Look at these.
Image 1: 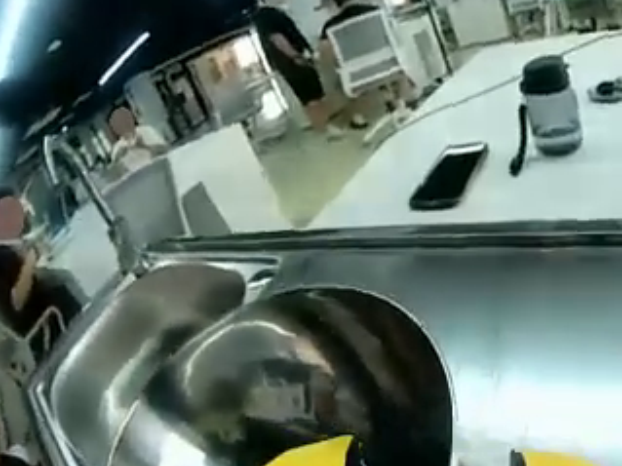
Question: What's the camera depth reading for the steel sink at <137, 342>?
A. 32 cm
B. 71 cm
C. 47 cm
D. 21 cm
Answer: B. 71 cm

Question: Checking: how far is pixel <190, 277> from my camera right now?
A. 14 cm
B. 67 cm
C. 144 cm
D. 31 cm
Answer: B. 67 cm

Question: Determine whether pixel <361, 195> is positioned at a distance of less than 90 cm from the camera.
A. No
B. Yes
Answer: B. Yes

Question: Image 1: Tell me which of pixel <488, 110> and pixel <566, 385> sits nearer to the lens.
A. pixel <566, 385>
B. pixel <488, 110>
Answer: A. pixel <566, 385>

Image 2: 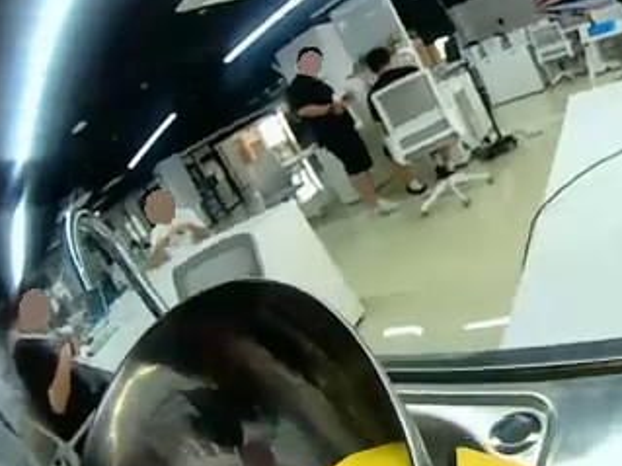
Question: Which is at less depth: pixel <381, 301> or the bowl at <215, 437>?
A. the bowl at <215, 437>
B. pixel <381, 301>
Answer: A. the bowl at <215, 437>

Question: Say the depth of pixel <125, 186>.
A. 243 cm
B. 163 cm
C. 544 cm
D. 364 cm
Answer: C. 544 cm

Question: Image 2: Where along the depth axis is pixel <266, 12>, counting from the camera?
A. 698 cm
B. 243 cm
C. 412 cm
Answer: C. 412 cm

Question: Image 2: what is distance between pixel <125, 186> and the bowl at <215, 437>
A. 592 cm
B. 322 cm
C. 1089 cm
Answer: A. 592 cm

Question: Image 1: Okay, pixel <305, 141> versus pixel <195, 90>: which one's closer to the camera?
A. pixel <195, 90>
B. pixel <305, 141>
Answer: B. pixel <305, 141>

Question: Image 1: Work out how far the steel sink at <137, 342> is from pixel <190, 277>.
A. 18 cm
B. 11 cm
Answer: A. 18 cm

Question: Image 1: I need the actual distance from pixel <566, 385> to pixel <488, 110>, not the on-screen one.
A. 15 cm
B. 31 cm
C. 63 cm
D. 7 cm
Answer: C. 63 cm

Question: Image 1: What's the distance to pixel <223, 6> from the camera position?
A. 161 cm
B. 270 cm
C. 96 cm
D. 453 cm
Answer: D. 453 cm

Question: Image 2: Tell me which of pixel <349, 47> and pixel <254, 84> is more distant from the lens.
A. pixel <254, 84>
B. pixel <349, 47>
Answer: A. pixel <254, 84>

